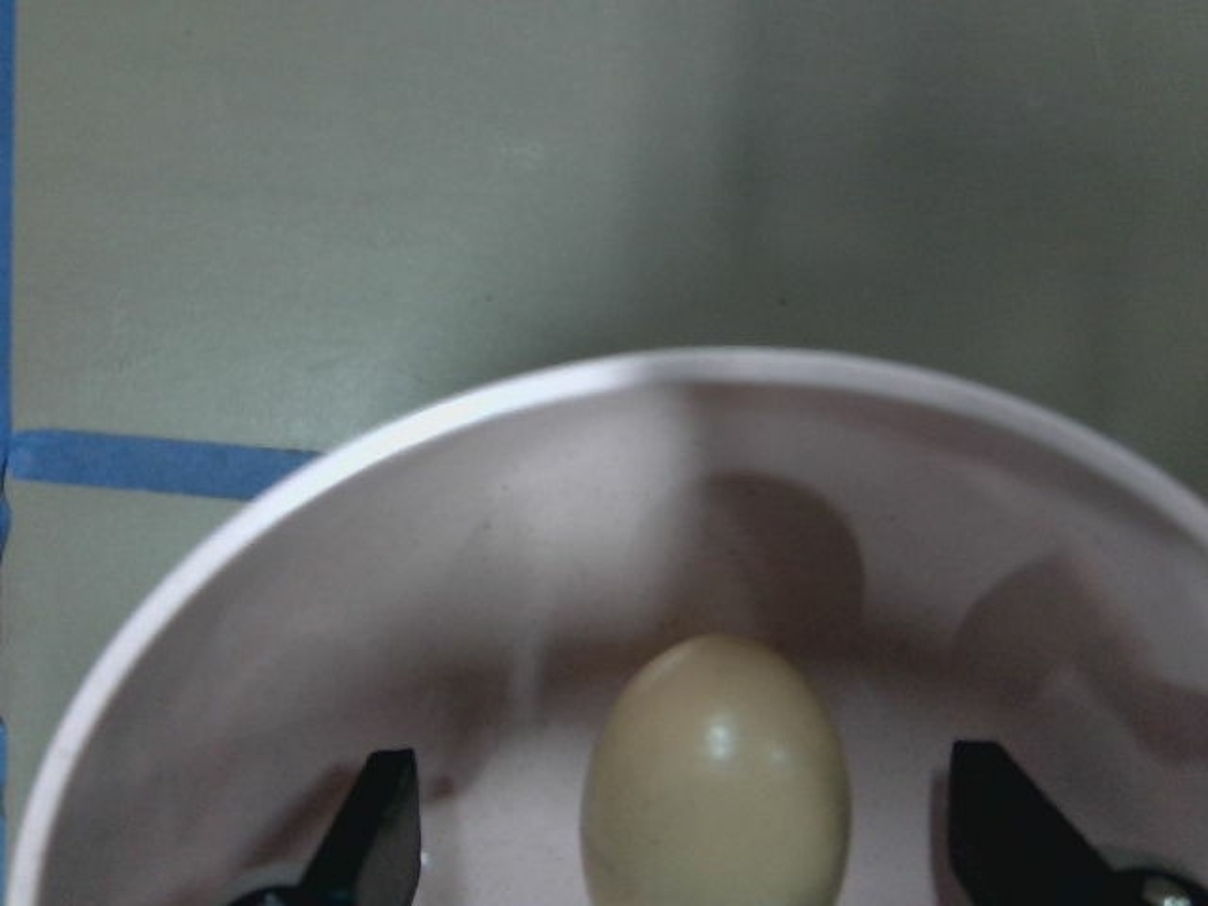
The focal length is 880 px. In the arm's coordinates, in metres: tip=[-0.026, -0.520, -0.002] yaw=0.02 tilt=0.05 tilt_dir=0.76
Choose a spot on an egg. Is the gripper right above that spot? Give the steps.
Egg: pixel (714, 791)
Going straight down, the gripper lands at: (676, 770)
Offset right in the image ~ 0.002 m
Offset up in the image ~ 0.011 m, after correcting for the viewing angle (in raw pixels, the point is below the landing spot)
Image right, in the arm's axes = (cos(yaw), sin(yaw)) = (cos(0.02), sin(0.02)) = (1.000, 0.020)
Image up, in the arm's axes = (-sin(yaw), cos(yaw)) = (-0.020, 1.000)
Move = offset right * image right + offset up * image up = 0.002 * (1.000, 0.020) + 0.011 * (-0.020, 1.000) = (0.002, 0.011) m
Goal = tip + move = (-0.026, -0.520) + (0.002, 0.011) = (-0.024, -0.509) m
Distance to move = sqrt(0.002**2 + 0.011**2) = 0.011 m
Lined up (within 0.02 m)? 0.011 < 0.02, so yes
